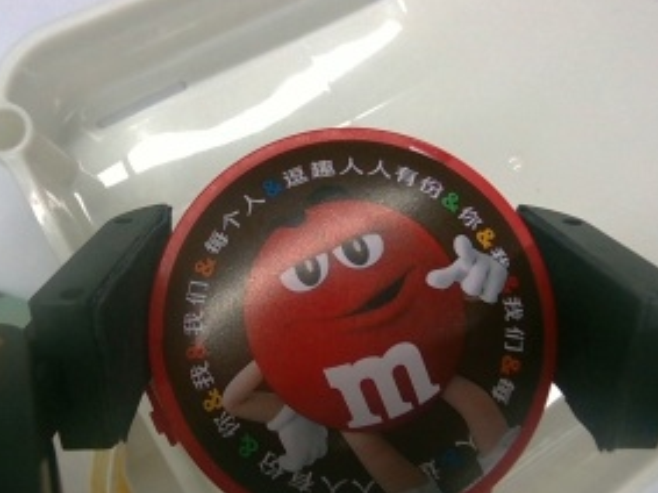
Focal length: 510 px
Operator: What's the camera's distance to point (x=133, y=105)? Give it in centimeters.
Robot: About 18.1 cm.
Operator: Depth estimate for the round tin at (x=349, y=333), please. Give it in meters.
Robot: About 0.074 m.
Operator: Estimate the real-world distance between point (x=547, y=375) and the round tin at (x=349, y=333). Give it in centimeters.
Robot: About 3.0 cm.
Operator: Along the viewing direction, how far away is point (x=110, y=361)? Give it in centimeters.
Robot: About 6.9 cm.
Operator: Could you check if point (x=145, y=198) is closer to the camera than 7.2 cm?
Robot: No.
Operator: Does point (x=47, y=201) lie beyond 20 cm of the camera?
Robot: No.
